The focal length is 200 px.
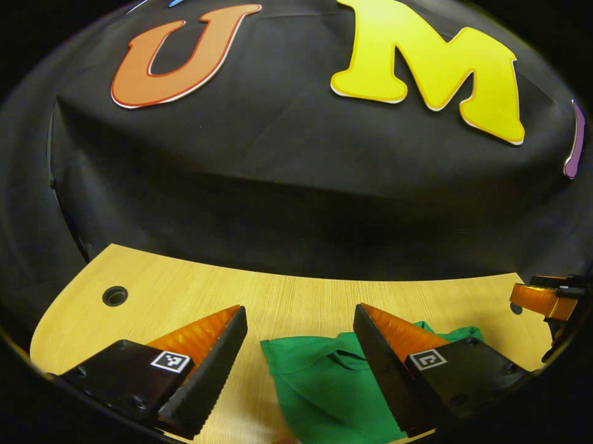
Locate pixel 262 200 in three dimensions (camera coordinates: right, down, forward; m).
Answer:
(-0.048, -0.036, 0.279)

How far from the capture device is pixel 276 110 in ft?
0.687

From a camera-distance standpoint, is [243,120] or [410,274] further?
[410,274]

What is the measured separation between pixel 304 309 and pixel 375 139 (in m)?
0.284

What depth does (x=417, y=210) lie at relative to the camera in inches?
10.28

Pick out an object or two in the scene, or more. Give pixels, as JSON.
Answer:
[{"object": "shirt", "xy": [326, 388]}]

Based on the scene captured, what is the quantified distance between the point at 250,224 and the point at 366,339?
0.248m

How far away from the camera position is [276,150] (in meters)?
0.238

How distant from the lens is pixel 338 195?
0.263 m

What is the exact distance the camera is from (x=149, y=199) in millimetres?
298

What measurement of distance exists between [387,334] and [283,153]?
241mm

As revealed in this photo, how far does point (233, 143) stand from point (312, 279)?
0.267 metres

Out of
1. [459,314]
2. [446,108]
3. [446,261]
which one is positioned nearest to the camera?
[446,108]

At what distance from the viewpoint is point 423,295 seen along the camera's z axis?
278 millimetres

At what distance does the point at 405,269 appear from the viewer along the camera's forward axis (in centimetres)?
32.0

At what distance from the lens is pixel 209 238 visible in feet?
1.079

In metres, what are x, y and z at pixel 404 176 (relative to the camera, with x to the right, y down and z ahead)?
(0.149, -0.073, 0.239)

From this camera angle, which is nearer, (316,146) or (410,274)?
(316,146)
